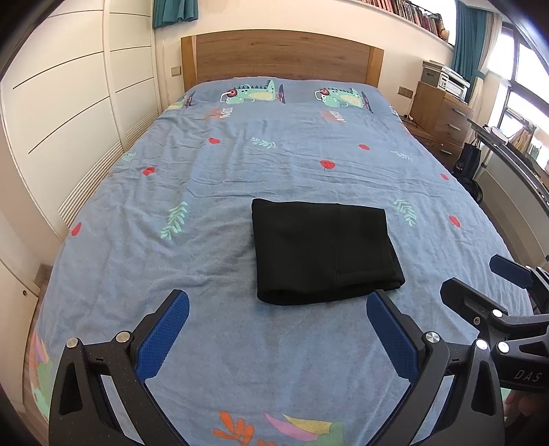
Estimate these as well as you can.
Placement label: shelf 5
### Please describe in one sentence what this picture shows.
A folded black cloth item lies on a bed with a light blue printed sheet, with parts of a gripper visible at the lower edge of the view.

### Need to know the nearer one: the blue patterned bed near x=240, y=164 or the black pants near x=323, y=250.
the black pants

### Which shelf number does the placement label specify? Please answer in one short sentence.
The placement label specifies shelf 5.

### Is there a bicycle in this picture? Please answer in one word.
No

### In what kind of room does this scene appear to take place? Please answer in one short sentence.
The scene appears to take place in a bedroom.

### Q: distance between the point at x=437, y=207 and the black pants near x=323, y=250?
46.5 cm

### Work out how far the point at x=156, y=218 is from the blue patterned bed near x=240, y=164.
25.5 cm

